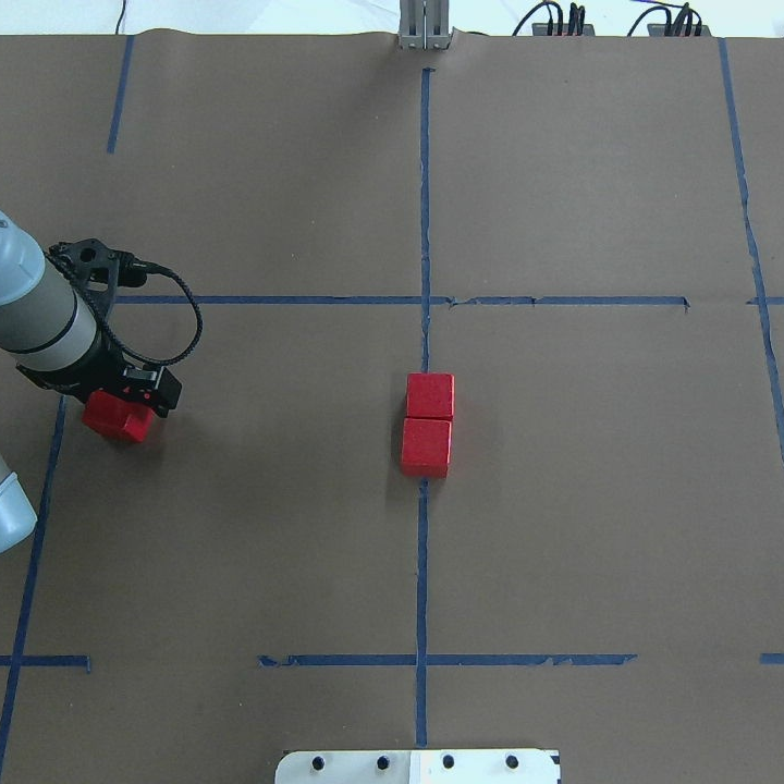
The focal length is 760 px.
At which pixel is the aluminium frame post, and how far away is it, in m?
(423, 24), 0.992 m
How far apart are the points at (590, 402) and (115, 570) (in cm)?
53.7
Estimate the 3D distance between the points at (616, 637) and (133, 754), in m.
0.480
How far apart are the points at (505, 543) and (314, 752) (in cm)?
27.2
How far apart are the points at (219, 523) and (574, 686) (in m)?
0.398
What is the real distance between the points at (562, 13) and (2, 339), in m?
0.918
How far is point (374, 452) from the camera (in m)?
0.831
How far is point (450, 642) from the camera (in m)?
0.761
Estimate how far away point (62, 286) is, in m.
0.605
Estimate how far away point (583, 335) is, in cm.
88.6
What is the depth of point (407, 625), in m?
0.766
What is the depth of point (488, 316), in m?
0.893
